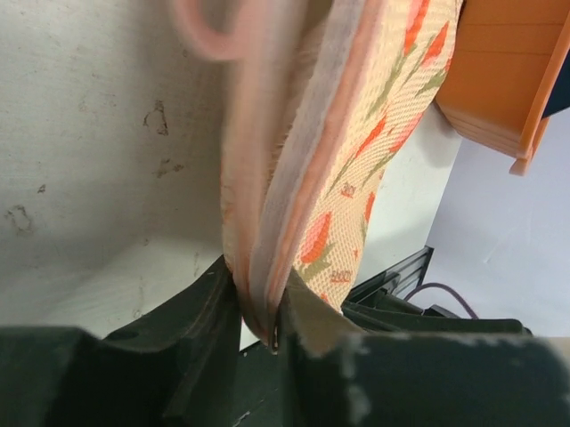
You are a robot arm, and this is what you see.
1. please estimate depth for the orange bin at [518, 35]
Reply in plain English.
Somewhere near 0.351m.
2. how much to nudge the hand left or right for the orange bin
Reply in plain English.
0.233m right.
